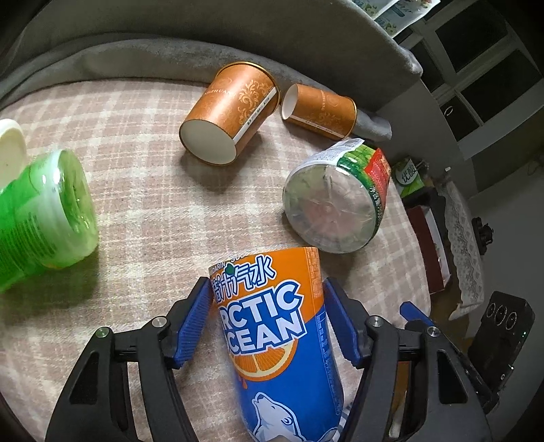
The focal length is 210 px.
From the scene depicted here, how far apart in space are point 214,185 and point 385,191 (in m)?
0.14

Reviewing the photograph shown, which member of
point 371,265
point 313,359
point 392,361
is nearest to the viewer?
point 392,361

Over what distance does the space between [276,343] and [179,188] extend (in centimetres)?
13.1

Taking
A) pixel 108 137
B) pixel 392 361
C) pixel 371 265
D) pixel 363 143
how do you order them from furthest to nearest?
pixel 371 265
pixel 363 143
pixel 108 137
pixel 392 361

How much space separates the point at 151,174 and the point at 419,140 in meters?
0.68

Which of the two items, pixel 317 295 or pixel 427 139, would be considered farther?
pixel 427 139

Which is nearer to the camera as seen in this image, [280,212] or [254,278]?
[254,278]

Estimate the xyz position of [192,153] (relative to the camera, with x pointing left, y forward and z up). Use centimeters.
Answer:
(6.7, 17.0, 6.4)

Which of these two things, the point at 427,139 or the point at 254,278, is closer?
the point at 254,278

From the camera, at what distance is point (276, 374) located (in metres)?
0.08

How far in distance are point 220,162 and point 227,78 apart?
7.6 centimetres

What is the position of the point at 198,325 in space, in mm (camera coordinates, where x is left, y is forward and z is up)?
(35, 92, -49)

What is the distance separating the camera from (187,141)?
6.01 inches

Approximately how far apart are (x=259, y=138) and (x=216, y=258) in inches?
5.61

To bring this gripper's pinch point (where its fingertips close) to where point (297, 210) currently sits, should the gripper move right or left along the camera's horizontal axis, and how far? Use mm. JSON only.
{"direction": "right", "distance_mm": 24}

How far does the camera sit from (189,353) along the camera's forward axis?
7.4cm

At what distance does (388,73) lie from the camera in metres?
0.26

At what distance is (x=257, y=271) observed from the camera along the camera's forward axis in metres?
0.09

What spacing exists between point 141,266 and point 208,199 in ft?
0.25

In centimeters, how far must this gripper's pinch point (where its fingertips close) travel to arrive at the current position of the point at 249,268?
4.1

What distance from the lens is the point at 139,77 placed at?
0.545ft

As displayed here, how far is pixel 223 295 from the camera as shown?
99mm

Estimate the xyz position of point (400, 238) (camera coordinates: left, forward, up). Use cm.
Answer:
(-21.3, 28.8, -2.0)

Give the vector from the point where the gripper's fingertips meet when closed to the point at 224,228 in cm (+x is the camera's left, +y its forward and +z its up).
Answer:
(3.4, 3.0, 3.3)

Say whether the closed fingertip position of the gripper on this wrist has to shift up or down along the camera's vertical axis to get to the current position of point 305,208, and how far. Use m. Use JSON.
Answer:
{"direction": "up", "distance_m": 0.049}

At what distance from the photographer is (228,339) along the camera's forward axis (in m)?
0.10

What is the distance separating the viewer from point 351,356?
6.7 cm
